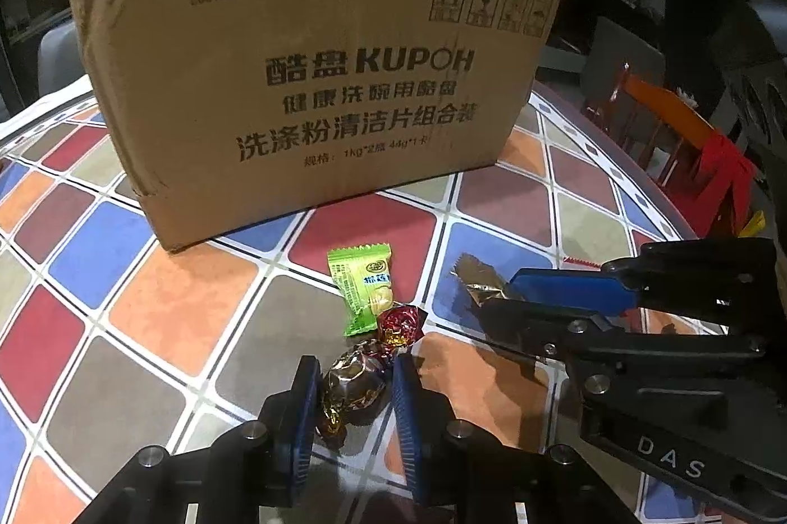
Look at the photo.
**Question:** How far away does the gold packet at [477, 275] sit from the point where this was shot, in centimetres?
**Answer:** 14 centimetres, roughly.

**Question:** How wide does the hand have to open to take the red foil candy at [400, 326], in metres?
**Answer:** It's about 0.02 metres across.

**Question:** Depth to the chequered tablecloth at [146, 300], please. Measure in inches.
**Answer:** I'd estimate 6 inches.

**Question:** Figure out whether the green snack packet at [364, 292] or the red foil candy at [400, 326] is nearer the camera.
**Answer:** The red foil candy, by the look of it.

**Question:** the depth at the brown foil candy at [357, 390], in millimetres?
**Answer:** Around 111 millimetres.

